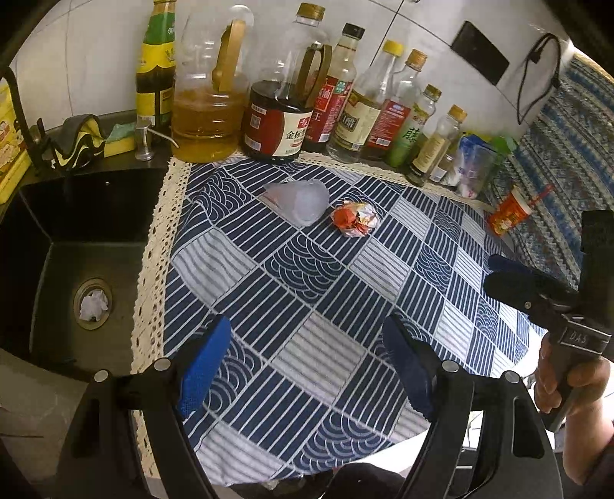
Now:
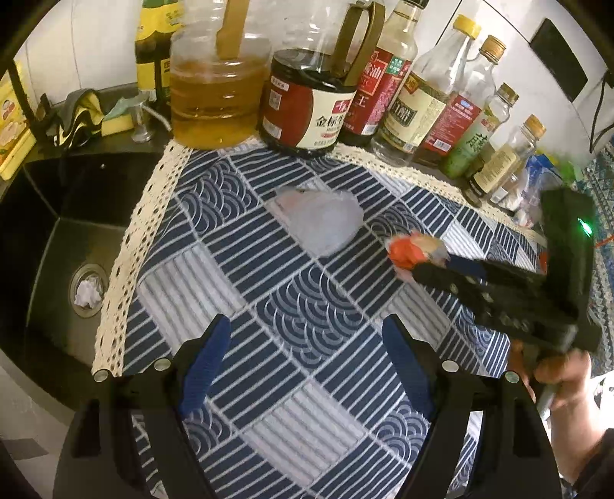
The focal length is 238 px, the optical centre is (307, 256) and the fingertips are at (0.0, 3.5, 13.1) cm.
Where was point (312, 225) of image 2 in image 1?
[294, 207]
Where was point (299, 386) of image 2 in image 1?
[306, 317]
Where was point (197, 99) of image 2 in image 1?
[196, 123]
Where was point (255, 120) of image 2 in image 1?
[236, 139]
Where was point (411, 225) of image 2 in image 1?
[366, 203]
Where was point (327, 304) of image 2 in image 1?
[314, 258]
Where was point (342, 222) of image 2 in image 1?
[315, 203]
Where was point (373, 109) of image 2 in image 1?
[326, 122]
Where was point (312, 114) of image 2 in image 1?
[284, 130]
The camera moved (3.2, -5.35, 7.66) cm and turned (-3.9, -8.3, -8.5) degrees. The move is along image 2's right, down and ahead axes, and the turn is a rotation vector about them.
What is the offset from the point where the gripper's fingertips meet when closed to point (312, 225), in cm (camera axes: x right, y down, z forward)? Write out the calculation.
In image 1: (294, 207)
Lens distortion: small
Without the rotation = (294, 207) rotated by (3.9, 8.3, 8.5) degrees = (337, 191)
Disparity in y = 191 - 225 = -34 px
Pixels from centre = 191 - 256 = -65 px
Depth = (focal length × move down - pixels from centre × move ahead) / disparity = (238 × (-5.35) - (-65) × 7.66) / (-34) = (-1273.3 - (-497.9)) / (-34) = -775.4 / (-34) = 22.8 cm
Right of the camera = (x - centre x) × depth / focal length = (312 - 307) × 22.8 / 238 = 0.5 cm
Down from the camera = (y - centre y) × depth / focal length = (225 - 256) × 22.8 / 238 = -3.0 cm
From the fingertips = (right, down, depth) - fingertips = (0.5, -3.0, 22.8) - (0.0, 3.5, 13.1) = (0.5, -6.5, 9.7) cm
Would closing now pinch that exact spot? no
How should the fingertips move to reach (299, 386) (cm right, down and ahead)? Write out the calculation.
In image 1: (306, 317)
Lens distortion: too large to triangulate
Depth by eye ≈ 16.4 cm
Right of the camera ≈ -0.7 cm
Down from the camera ≈ 10.1 cm
From the fingertips = (right, down, depth) - fingertips = (-0.7, 10.1, 16.4) - (0.0, 3.5, 13.1) = (-0.7, 6.6, 3.3) cm
Would closing now pinch that exact spot? no
